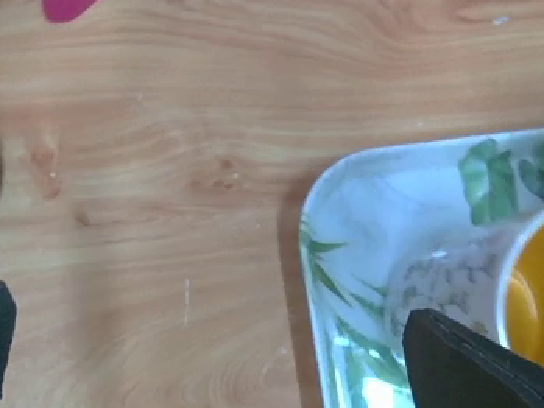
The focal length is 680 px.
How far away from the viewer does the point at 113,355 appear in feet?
1.051

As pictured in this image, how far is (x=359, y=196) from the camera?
1.169 ft

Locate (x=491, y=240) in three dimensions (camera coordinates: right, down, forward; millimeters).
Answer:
(81, 14, 256)

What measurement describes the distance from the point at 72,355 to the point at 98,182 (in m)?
0.086

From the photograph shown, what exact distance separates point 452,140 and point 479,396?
0.261 metres

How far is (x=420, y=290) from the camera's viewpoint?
29.9cm

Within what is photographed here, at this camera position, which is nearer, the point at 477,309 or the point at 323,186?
the point at 477,309

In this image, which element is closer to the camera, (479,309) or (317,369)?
(479,309)

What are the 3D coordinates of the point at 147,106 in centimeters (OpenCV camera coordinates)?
(-6.5, -5.0, 34.5)

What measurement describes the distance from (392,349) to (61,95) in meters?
0.210

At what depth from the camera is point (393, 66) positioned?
37.8 cm

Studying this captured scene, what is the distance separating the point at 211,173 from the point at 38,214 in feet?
0.292

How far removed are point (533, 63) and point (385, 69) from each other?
0.088 meters

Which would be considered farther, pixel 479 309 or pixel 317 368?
pixel 317 368

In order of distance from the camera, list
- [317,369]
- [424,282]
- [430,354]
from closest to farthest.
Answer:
[430,354]
[424,282]
[317,369]

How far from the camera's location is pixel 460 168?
0.371 m

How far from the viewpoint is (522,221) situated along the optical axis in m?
0.243

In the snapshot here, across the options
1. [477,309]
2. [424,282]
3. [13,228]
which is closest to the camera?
[477,309]

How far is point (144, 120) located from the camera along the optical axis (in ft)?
1.126

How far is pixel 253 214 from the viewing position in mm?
347

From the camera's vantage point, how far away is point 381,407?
1.116ft

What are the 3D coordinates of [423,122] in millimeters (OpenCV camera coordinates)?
(81, -44, 376)

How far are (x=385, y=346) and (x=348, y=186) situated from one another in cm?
8.4
